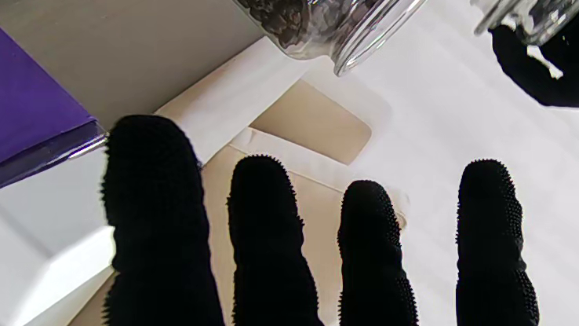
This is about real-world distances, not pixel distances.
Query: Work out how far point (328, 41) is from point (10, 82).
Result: 5.1 in
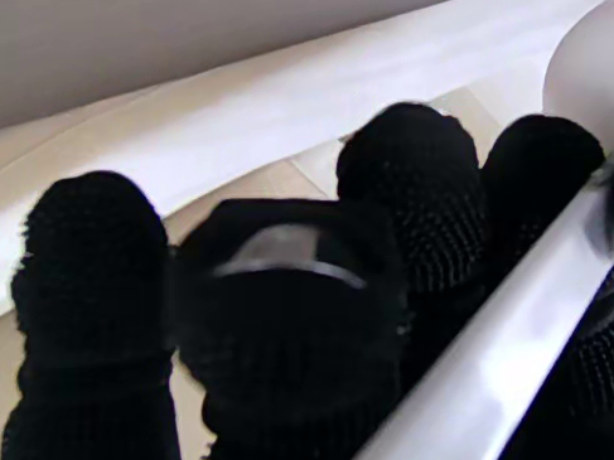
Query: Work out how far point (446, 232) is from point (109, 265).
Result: 1.8 in
